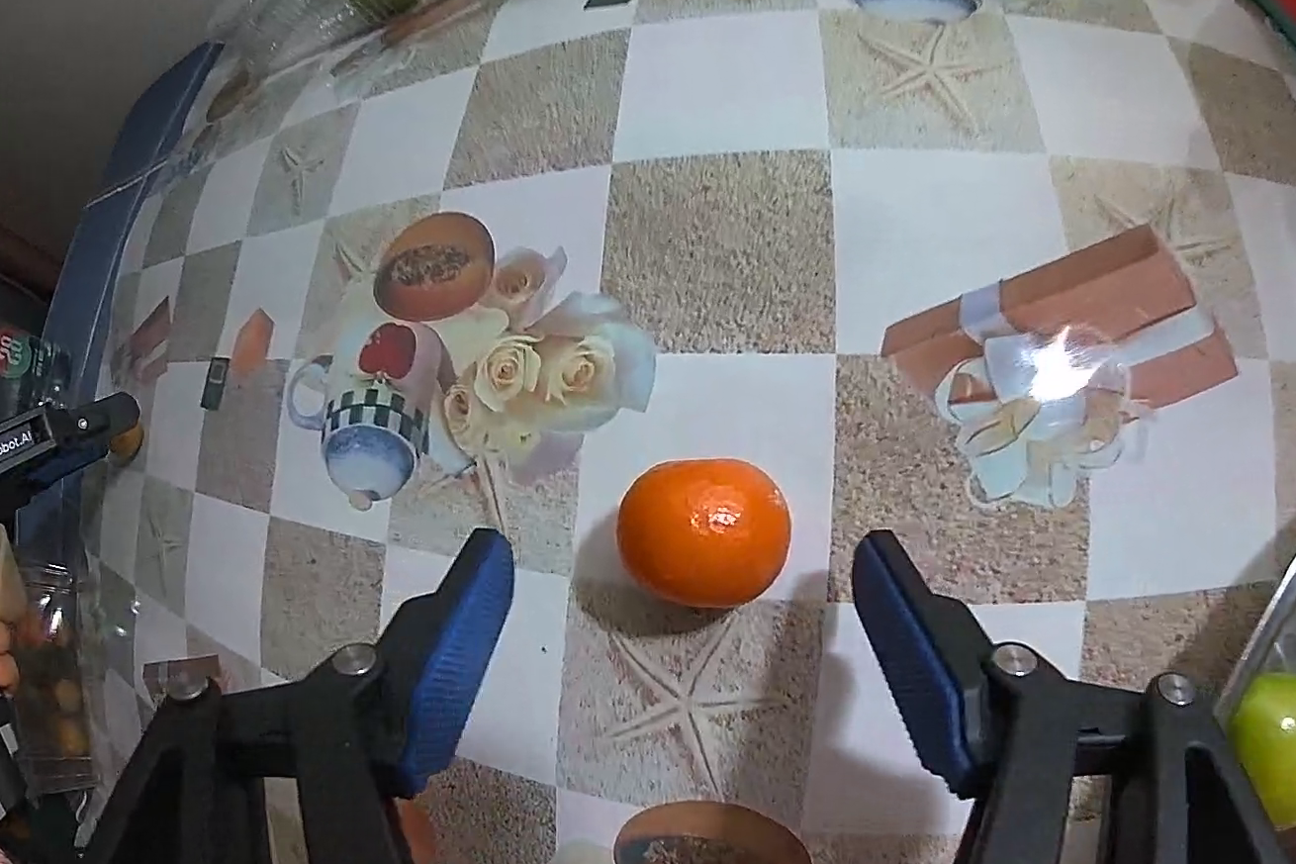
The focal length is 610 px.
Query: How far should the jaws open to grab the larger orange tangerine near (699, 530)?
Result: I'd say 36 mm.
